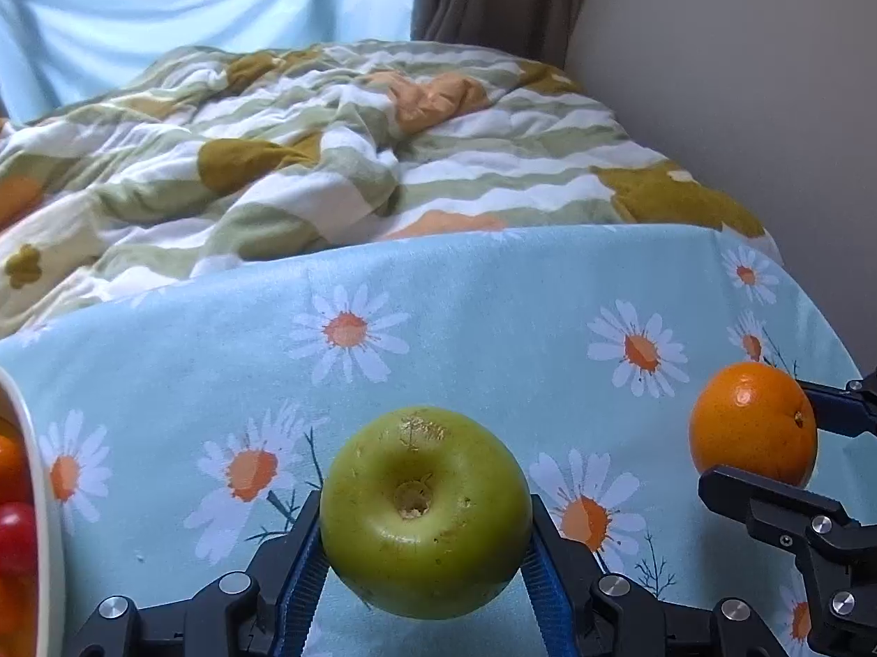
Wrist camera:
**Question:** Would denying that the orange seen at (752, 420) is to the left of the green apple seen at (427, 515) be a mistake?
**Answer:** no

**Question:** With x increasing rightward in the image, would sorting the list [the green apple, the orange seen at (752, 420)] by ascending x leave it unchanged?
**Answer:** yes

